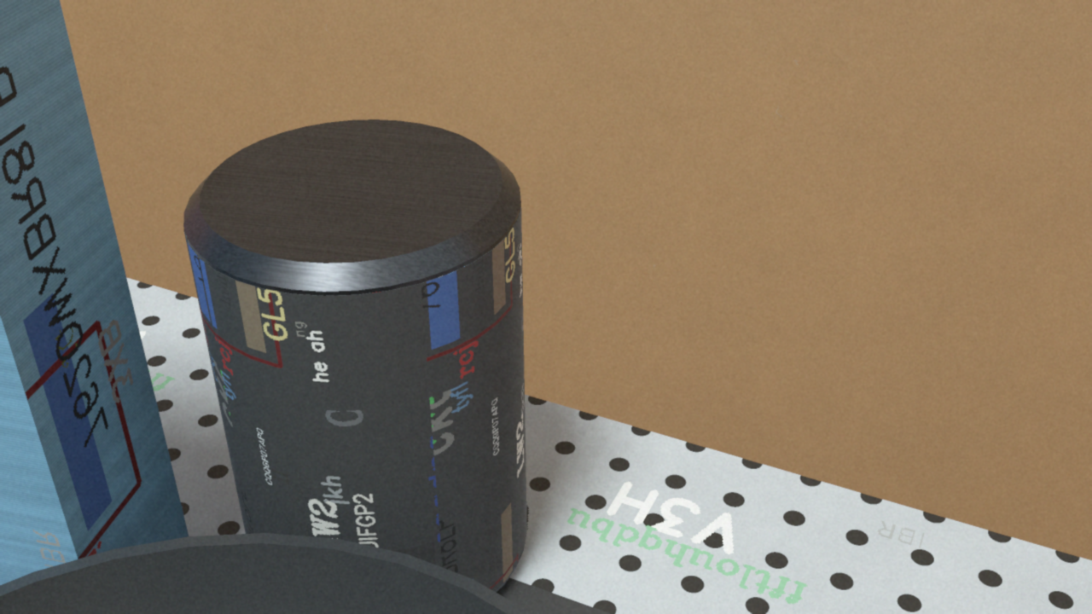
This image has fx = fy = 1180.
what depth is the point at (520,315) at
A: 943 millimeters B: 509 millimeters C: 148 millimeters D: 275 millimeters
D
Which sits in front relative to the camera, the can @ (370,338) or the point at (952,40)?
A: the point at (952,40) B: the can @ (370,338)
B
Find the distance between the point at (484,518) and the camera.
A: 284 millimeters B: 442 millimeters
A
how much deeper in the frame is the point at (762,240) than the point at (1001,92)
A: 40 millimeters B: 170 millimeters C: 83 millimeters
C
